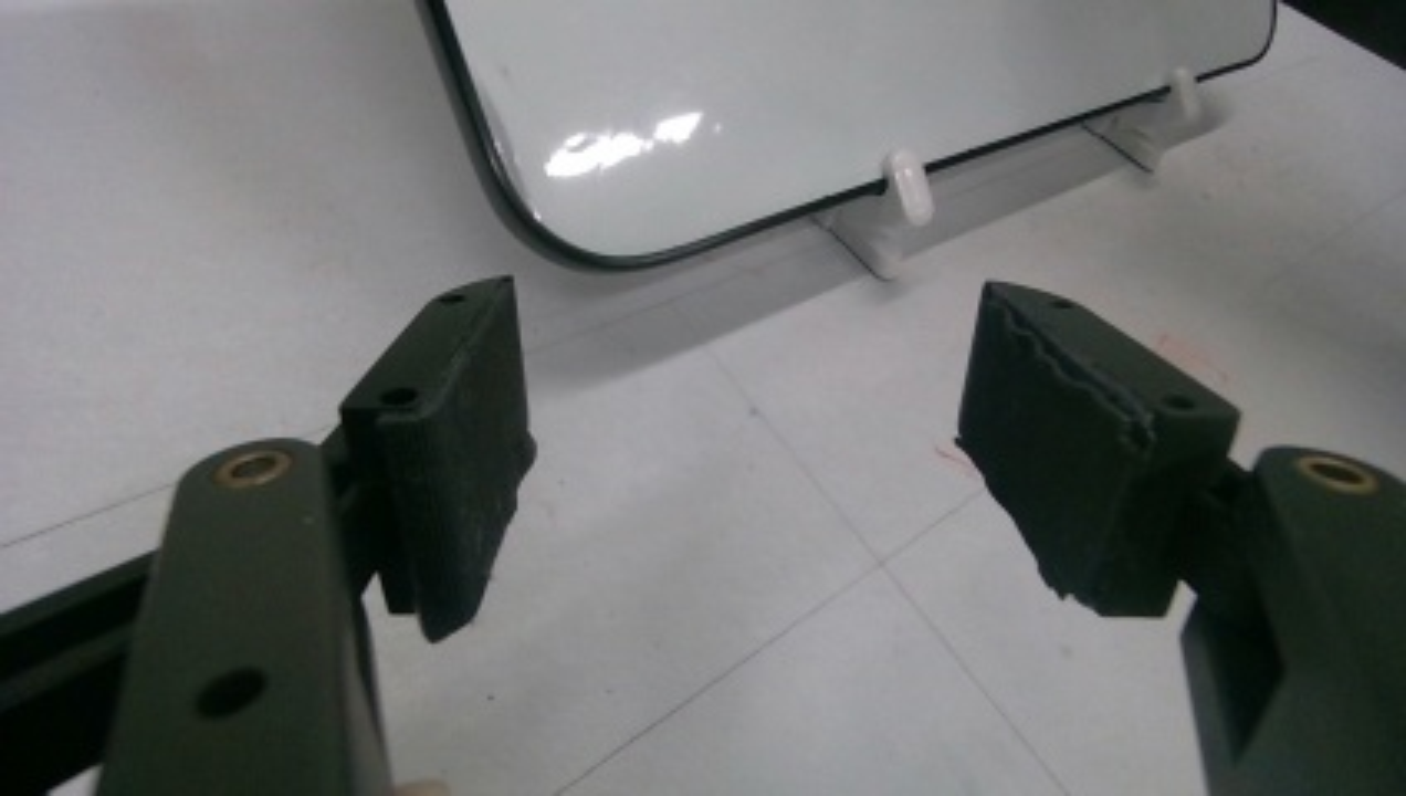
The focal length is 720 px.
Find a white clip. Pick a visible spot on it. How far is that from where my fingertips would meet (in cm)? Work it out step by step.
Where the fingertips would meet: pixel (735, 367), depth ≈ 10.8 cm
White clip: pixel (870, 223), depth ≈ 22.2 cm
Forward = object depth - fingertip depth = 22.2 - 10.8 = 11.4 cm
Right of the fingertips ≈ 4.7 cm
Down from the fingertips ≈ -4.9 cm
Distance = √(forward² + right² + down²) = √(11.4² + 4.7² + (-4.9)²) = 13.3 cm
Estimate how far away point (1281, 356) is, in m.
0.255
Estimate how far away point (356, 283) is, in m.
0.185
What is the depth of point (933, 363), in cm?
21.5
